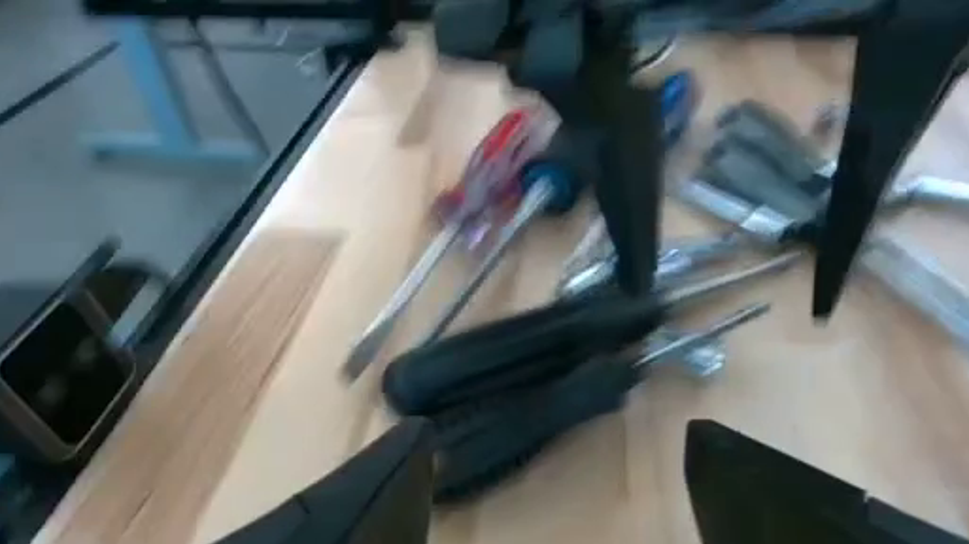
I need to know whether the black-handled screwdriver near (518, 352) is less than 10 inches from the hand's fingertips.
Yes.
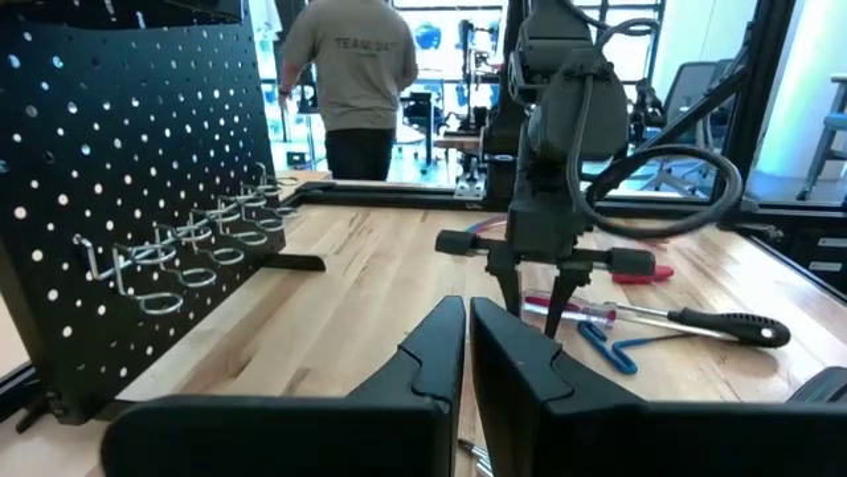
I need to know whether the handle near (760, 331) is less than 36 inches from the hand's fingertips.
Yes.
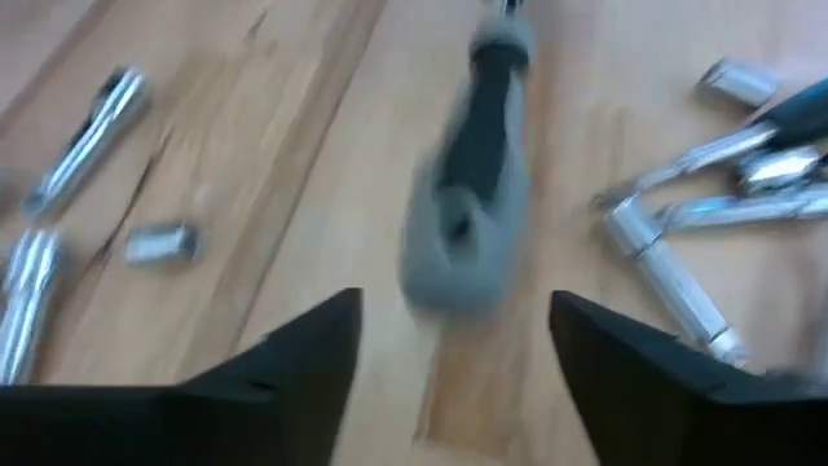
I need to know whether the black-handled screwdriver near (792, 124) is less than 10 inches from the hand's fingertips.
Yes.
